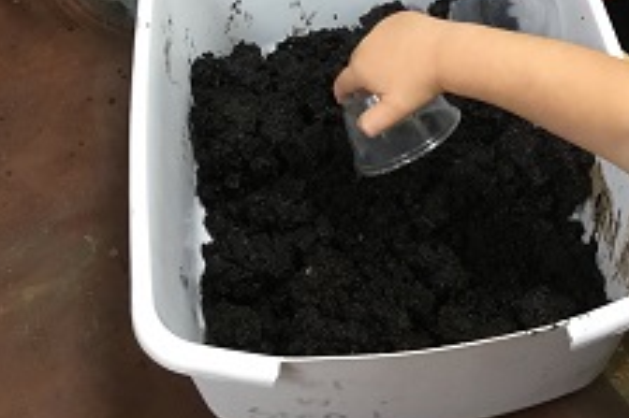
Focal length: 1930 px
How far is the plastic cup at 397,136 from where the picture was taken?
115.8 centimetres
